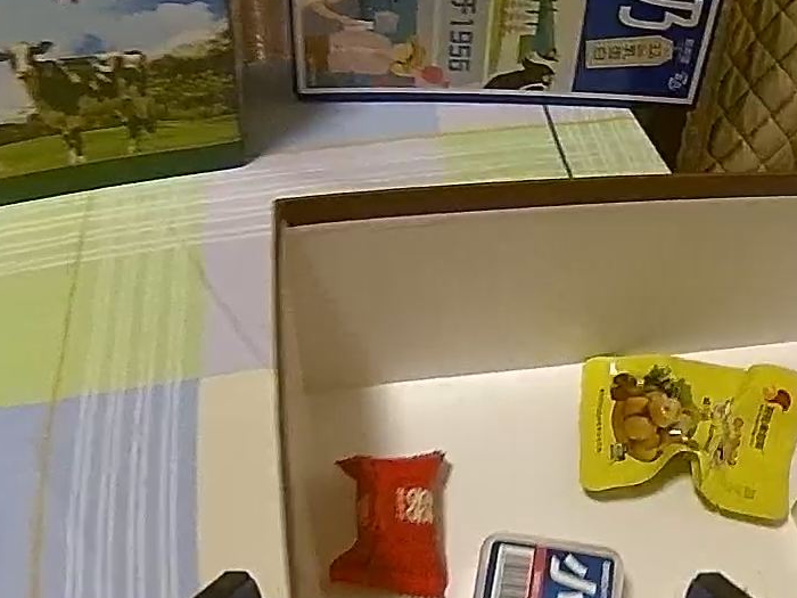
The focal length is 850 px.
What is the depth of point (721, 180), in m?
0.335
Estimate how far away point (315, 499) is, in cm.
35.3
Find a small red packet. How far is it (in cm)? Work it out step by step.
Location: (393, 555)
Endpoints: (387, 458), (387, 590)
Apparent size = 590 - 458 = 132 px
True size ~ 5.4 cm
Depth = focal length * true size / apparent size = 850 * 5.4 / 132 = 34.8 cm
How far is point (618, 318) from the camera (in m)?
0.396
